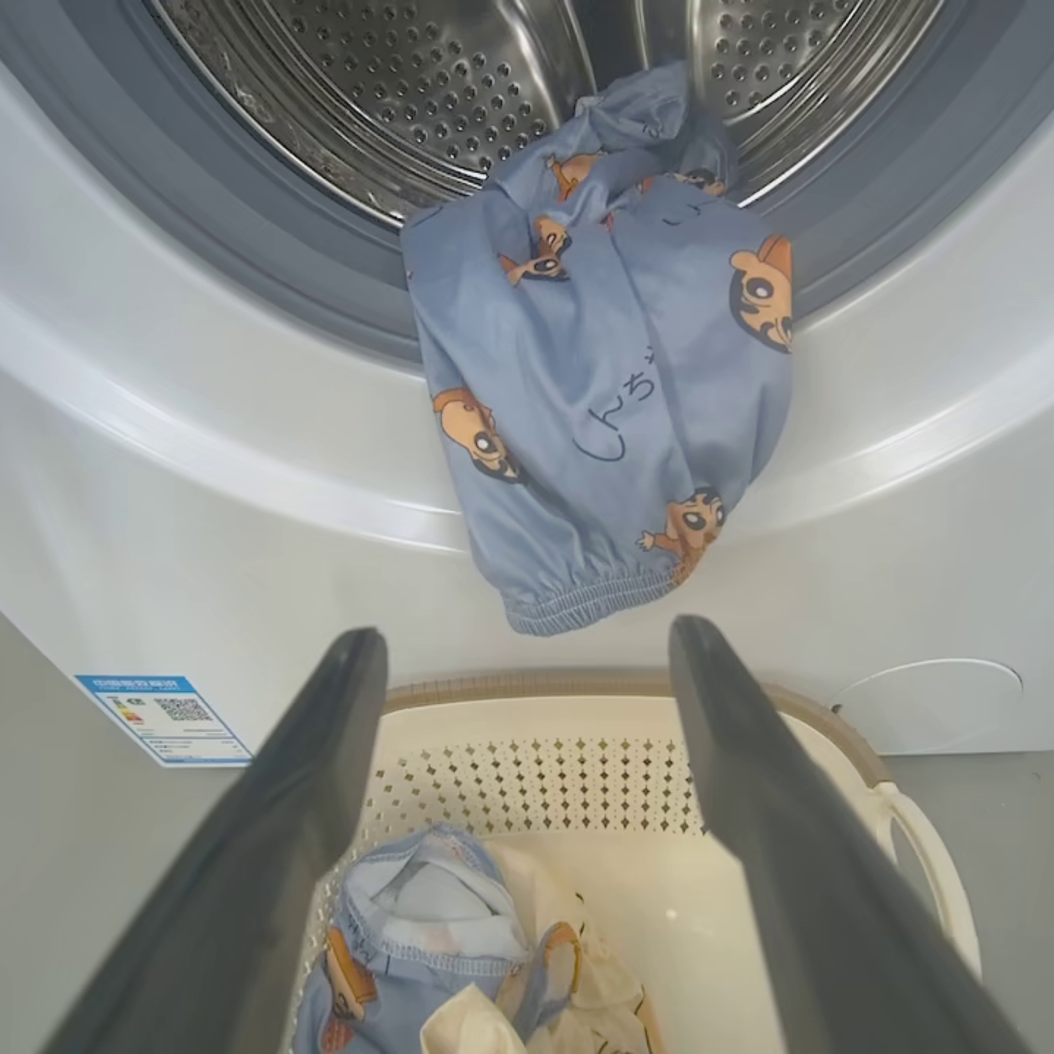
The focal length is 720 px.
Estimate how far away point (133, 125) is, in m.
0.211
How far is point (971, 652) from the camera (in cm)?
34.5
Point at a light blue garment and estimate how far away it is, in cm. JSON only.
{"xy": [597, 280], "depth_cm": 22.4}
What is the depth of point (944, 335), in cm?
24.3
